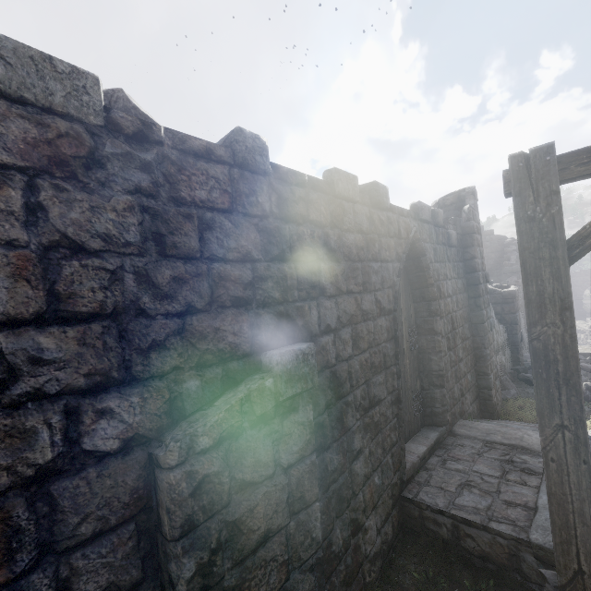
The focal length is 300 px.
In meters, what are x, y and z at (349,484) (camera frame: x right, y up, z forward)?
(0.65, -2.26, 3.54)

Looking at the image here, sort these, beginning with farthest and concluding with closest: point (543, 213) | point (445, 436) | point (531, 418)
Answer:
point (531, 418) → point (445, 436) → point (543, 213)

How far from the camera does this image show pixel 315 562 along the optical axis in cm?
264

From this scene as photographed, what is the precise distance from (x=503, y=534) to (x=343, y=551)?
87.8 inches

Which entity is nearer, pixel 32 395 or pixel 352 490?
pixel 32 395

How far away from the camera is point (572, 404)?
86.3 inches

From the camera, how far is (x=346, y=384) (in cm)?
369

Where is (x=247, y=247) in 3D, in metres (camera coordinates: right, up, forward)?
(-0.43, 0.42, 2.62)

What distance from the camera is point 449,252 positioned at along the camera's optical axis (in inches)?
291

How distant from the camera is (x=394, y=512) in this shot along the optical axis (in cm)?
450

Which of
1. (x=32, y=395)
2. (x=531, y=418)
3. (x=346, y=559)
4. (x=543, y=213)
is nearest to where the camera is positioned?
(x=32, y=395)

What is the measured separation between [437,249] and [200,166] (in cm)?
584

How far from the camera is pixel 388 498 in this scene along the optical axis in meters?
4.36

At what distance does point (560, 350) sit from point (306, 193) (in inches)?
104

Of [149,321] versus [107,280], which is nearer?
[107,280]

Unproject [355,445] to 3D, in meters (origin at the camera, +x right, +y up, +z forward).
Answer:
(0.77, -1.90, 3.74)

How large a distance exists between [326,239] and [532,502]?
4820 millimetres

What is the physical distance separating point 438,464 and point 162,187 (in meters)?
6.19

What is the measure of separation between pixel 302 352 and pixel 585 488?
2.31 metres

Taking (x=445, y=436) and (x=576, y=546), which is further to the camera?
(x=445, y=436)

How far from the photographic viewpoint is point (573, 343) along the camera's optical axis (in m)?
2.16

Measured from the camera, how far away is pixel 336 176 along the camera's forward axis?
3.63m

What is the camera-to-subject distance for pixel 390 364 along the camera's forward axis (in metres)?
4.68
